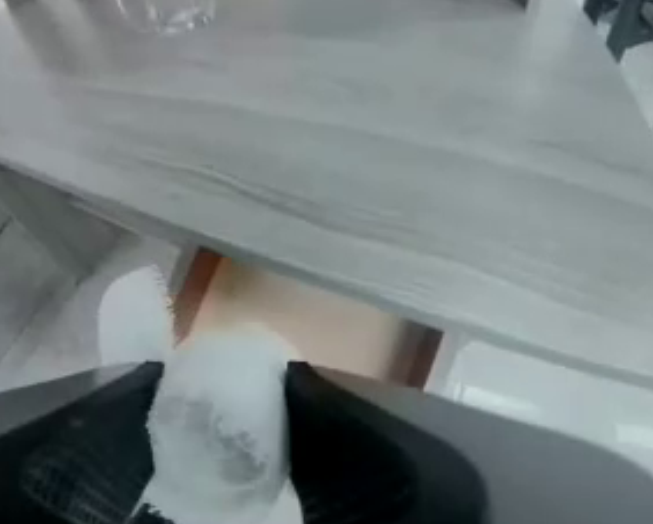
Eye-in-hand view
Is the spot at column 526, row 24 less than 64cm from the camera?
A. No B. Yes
B.
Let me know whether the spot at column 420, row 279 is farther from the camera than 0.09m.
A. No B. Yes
B.
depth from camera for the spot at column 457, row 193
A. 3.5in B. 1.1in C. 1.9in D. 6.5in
D.
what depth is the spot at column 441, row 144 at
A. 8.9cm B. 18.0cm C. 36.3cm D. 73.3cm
B.
